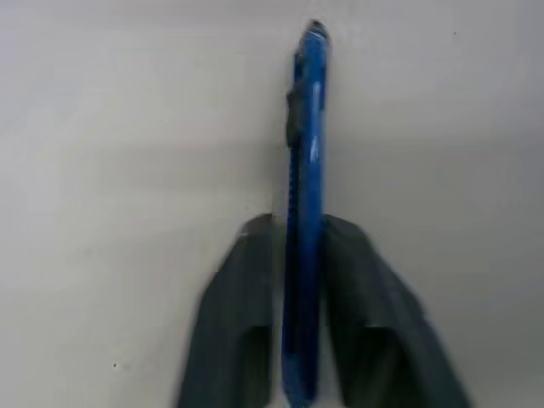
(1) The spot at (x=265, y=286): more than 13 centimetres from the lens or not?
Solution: No.
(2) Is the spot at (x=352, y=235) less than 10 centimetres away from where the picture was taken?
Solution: Yes.
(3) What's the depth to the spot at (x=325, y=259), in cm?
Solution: That's 8.2 centimetres.
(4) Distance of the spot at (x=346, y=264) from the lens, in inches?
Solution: Estimated at 2.8 inches.
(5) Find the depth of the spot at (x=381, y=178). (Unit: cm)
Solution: Estimated at 10.8 centimetres.
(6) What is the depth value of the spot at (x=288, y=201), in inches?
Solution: The depth is 4.2 inches.
